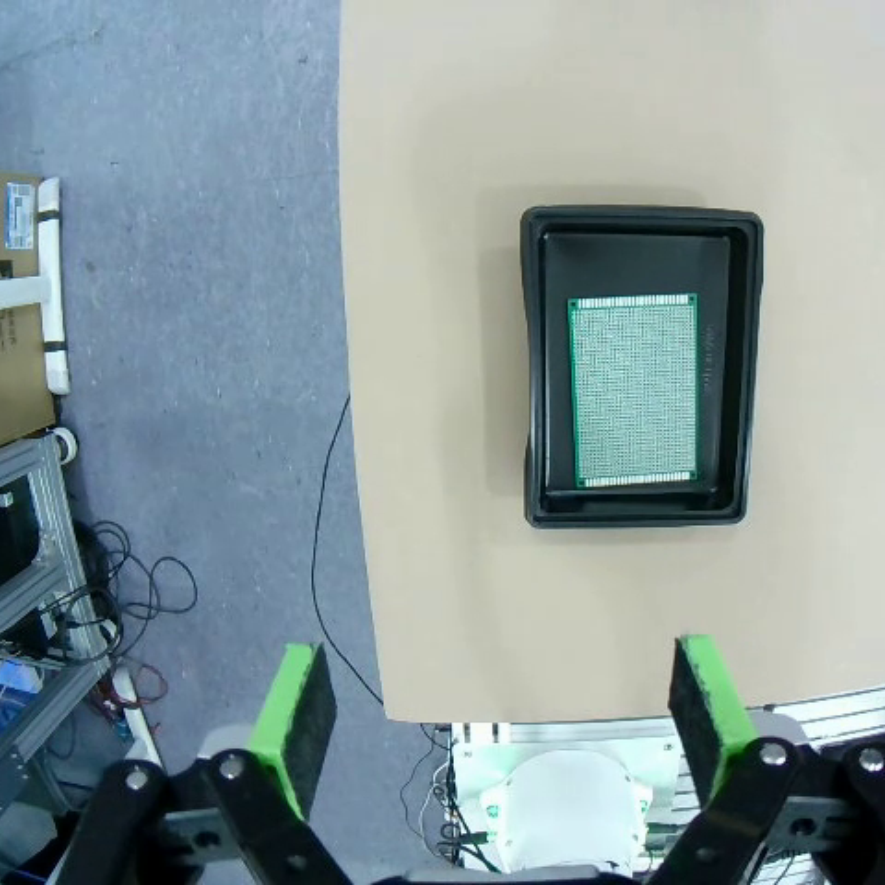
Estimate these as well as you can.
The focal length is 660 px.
Q1. Would you say the green-edged grid located at column 635, row 342 is wider than 52 millimeters?
A1. yes

Q2. Which object, the green-edged grid located at column 635, row 342 or the shallow black tray, has the longer longest side?
A2. shallow black tray

Q3. What's the camera depth reading for the shallow black tray? I need it in millimetres. Leave out the unit.
A3. 381

Q4. What depth does the camera see the green-edged grid located at column 635, row 342 at? I need it in millimetres. Leave out the unit.
A4. 397

Q5. How far is it from the shallow black tray located at column 581, row 249 over to the green-edged grid located at column 635, row 342? I need it in millimetres. Leave out the unit.
A5. 65

